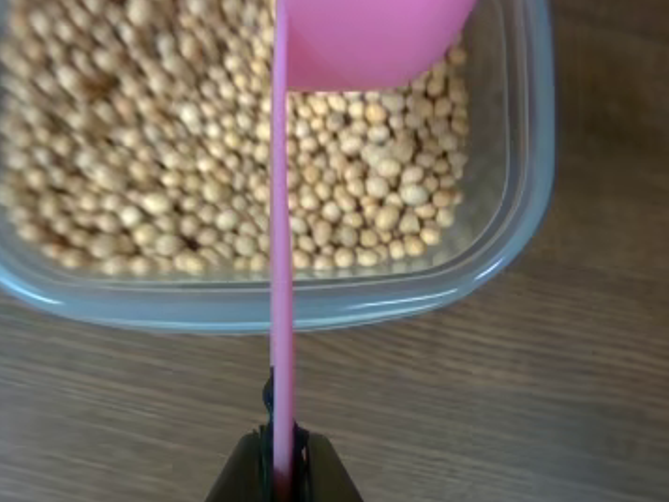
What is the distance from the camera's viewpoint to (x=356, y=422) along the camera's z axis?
0.23 meters

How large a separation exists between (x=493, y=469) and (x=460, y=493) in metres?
0.02

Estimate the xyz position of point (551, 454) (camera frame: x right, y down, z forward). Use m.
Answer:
(0.082, 0.077, 0.239)

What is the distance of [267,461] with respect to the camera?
8.0 cm

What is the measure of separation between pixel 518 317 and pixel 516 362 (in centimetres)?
1.7

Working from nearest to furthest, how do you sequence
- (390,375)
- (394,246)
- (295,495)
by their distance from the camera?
1. (295,495)
2. (394,246)
3. (390,375)

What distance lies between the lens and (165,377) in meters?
0.22

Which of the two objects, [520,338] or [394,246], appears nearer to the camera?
[394,246]

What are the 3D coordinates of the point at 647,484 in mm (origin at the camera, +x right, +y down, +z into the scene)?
(119, 89, 242)

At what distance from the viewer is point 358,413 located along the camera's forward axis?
0.23m

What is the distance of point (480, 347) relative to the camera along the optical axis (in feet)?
0.78

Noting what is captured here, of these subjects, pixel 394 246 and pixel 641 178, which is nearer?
pixel 394 246

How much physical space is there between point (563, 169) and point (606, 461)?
113 millimetres

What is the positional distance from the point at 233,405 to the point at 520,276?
4.69 inches

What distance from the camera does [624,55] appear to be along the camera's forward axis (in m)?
0.24

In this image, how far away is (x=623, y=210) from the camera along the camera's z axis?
0.795ft

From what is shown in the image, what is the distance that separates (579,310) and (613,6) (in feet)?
0.39

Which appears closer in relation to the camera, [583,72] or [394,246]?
[394,246]

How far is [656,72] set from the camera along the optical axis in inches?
9.60

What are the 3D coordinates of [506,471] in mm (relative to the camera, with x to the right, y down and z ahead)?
(65, 83, 237)

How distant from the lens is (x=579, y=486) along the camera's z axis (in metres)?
0.24

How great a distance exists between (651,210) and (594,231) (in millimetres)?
24

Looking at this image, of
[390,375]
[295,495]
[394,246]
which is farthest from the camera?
[390,375]
